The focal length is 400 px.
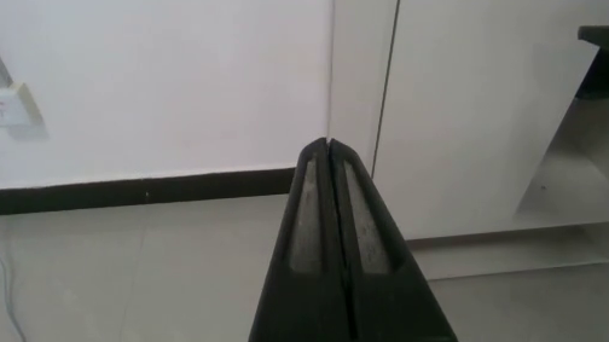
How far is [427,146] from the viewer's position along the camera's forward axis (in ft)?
1.634

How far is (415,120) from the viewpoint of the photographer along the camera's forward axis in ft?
1.526

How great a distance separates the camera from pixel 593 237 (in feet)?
2.563

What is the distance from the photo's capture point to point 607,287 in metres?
0.737

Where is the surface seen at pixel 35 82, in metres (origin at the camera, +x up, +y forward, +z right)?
(0.145, 0.630, -0.442)

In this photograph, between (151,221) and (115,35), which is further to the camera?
(151,221)

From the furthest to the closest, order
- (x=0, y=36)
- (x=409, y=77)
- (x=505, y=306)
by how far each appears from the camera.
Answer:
1. (x=505, y=306)
2. (x=0, y=36)
3. (x=409, y=77)

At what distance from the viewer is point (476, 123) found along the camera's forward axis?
0.488 m

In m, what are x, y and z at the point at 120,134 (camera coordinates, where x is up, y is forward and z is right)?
(0.067, 0.710, -0.338)

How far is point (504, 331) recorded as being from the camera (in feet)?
2.207

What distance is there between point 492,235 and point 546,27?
474mm

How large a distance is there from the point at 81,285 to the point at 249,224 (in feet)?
1.050

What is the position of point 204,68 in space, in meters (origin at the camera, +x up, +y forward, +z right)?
(0.174, 0.660, -0.169)

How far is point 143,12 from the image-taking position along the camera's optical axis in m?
0.594

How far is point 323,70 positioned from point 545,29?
352 mm

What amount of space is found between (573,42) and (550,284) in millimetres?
489

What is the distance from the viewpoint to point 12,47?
1.948ft

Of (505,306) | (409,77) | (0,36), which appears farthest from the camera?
(505,306)

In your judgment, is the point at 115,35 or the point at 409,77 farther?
the point at 115,35

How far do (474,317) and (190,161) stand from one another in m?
0.594

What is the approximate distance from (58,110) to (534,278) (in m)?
0.912

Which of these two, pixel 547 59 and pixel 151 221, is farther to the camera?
pixel 151 221

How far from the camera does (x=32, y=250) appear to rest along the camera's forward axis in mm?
732
